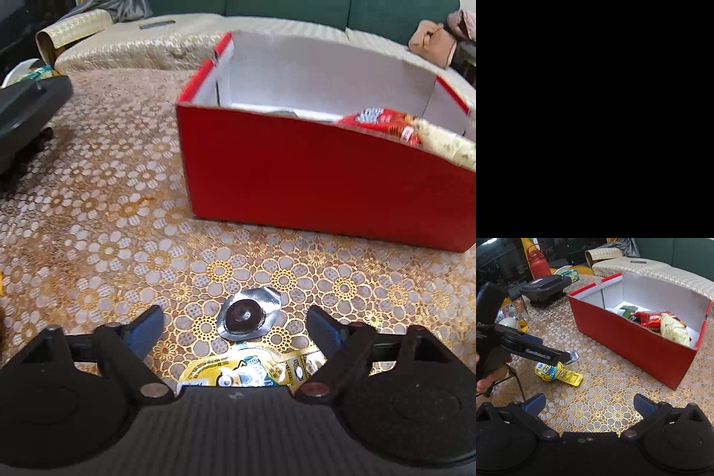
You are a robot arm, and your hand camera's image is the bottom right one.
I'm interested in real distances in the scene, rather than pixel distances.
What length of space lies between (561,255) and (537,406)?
209.2cm

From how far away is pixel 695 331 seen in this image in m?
0.290

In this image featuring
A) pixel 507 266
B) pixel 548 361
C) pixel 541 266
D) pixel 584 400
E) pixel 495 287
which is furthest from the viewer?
pixel 507 266

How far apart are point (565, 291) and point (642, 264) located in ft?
3.025

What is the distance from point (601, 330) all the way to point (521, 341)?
0.159 metres

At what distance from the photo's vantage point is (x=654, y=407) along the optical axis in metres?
0.089

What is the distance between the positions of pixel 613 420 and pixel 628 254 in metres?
1.797

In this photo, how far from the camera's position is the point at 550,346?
347mm

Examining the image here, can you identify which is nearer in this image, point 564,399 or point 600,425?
point 600,425

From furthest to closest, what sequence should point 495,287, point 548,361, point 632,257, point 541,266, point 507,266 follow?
point 507,266, point 632,257, point 541,266, point 548,361, point 495,287

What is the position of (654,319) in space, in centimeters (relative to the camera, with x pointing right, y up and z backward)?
(11.0, 6.9, -22.9)

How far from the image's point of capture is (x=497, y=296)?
12.8 cm

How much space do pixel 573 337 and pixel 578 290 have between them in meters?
0.124

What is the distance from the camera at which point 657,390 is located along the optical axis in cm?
22.0

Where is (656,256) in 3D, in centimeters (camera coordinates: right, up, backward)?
(70.1, 114.4, -110.9)

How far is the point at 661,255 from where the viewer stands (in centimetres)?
105.5

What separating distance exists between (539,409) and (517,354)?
0.296ft

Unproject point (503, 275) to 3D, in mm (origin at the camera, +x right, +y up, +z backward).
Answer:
(-1439, 1329, -1536)

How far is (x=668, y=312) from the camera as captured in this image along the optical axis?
0.816 feet

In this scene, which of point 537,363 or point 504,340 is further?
point 537,363

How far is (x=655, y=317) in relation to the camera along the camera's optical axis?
23.1 centimetres

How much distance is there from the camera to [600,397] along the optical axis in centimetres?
23.2

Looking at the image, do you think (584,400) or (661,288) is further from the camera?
(661,288)
